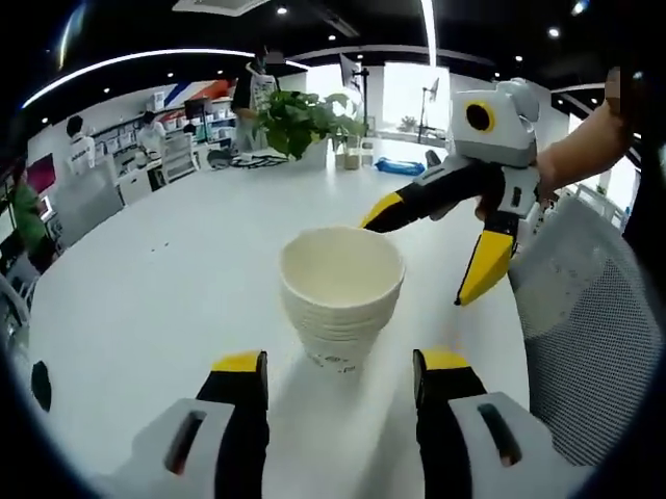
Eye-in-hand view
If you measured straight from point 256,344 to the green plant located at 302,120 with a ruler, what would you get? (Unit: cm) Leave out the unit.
62.6
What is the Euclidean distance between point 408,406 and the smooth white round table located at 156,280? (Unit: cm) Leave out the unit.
37.4
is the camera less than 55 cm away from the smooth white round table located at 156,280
Yes
